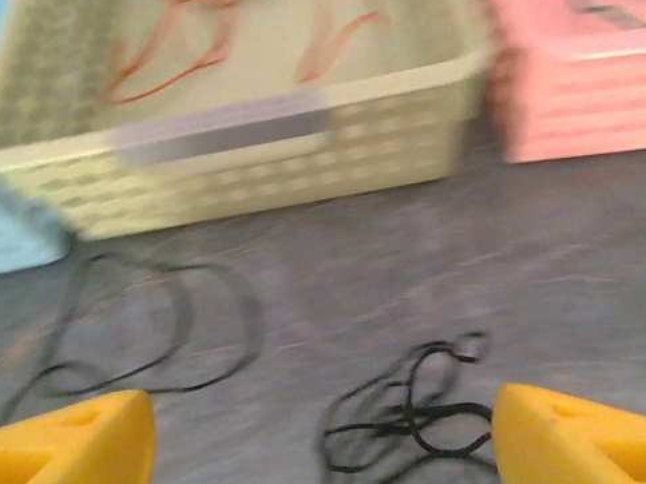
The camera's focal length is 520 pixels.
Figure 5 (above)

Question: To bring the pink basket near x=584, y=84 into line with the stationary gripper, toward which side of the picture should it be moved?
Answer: Left.

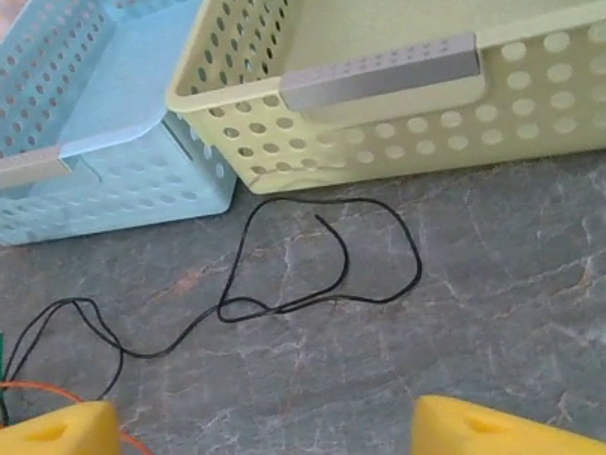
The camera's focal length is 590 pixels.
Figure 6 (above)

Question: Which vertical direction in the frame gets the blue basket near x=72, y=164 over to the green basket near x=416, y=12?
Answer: Up.

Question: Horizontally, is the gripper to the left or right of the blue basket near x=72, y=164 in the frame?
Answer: Right.

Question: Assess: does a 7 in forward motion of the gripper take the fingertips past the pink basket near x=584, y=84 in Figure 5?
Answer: Yes.

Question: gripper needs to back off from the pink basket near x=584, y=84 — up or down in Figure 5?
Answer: Down.

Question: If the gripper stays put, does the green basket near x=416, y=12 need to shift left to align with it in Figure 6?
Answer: Yes.

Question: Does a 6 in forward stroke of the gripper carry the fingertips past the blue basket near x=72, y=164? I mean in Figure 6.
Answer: No.

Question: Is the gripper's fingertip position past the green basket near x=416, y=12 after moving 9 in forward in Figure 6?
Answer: No.

